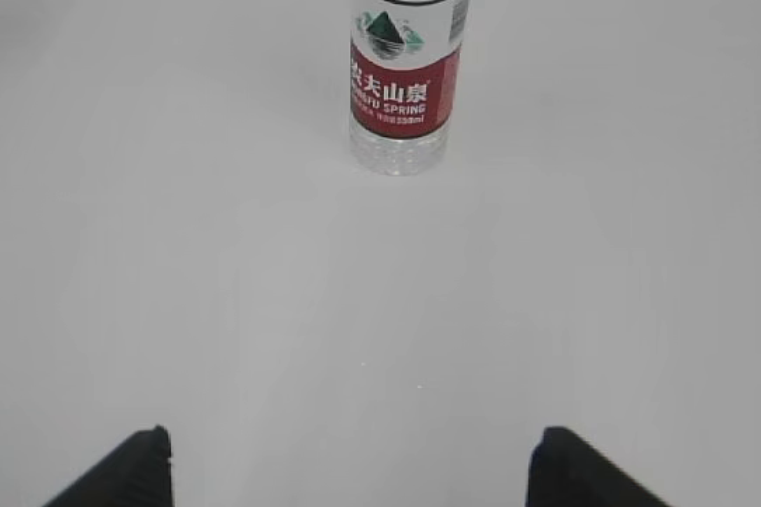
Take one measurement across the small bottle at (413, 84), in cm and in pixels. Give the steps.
Physical size ≈ 5.8 cm
Edges: (350, 83), (454, 86)
Size in the image = sqrt((454 - 350)^2 + (86 - 83)^2) = 104 px
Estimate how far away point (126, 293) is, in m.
0.381
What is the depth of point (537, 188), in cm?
42.7
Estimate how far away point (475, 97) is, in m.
0.471
